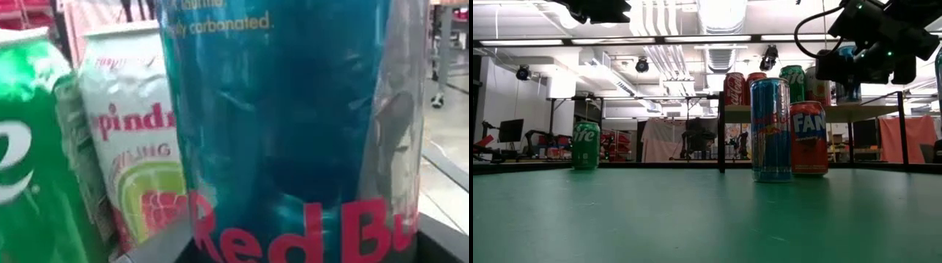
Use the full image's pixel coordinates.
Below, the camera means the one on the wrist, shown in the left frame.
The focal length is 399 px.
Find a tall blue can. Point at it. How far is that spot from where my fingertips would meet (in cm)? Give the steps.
Where the fingertips would meet: at (310, 225), depth ≈ 10.9 cm
Tall blue can: at (293, 150), depth ≈ 6.5 cm
Ahead = object depth - fingertip depth = 6.5 - 10.9 = -4.4 cm
Right of the fingertips ≈ -0.7 cm
Down from the fingertips ≈ -2.0 cm
Distance = √(ahead² + right² + down²) = √((-4.4)² + (-0.7)² + (-2.0)²) = 4.9 cm
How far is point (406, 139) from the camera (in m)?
0.070
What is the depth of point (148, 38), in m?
0.130
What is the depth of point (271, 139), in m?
0.065
